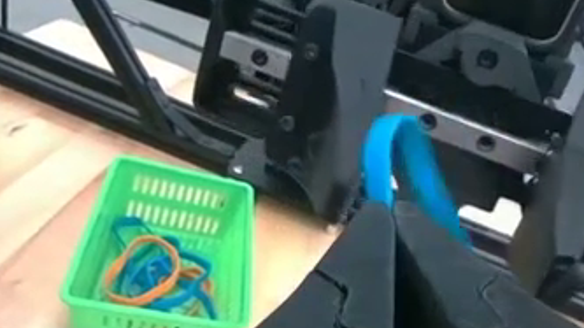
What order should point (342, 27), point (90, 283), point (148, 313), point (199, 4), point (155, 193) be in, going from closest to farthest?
point (342, 27) → point (148, 313) → point (90, 283) → point (155, 193) → point (199, 4)

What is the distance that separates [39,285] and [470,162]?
0.333 metres

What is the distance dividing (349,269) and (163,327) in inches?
12.37

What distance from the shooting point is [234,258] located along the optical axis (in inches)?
17.21

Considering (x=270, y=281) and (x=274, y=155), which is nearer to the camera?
(x=274, y=155)

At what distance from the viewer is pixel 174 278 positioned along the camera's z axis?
1.378 ft

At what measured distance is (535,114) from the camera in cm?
17.9

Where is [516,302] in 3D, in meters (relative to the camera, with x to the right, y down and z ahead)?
(0.026, 0.016, 0.066)

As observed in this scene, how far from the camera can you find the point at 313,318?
0.208ft

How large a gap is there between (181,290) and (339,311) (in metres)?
0.374

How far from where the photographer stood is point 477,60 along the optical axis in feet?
0.605

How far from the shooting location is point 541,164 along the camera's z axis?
173 millimetres

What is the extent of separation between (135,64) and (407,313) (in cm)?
51.8

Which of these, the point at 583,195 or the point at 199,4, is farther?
the point at 199,4

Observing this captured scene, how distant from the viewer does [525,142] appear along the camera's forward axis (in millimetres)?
178

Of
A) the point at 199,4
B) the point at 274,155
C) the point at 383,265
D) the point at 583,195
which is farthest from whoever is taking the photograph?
the point at 199,4

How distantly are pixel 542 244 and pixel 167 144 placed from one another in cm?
48.9

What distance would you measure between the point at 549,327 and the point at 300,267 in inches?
17.95

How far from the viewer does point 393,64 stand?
7.33 inches

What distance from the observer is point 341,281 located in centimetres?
7.3

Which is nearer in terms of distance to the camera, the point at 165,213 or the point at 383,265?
the point at 383,265

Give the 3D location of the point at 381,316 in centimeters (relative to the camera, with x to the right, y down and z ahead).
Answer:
(1.0, 1.7, 6.5)

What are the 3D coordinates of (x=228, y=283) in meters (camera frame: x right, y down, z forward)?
(-0.044, 0.086, 0.427)
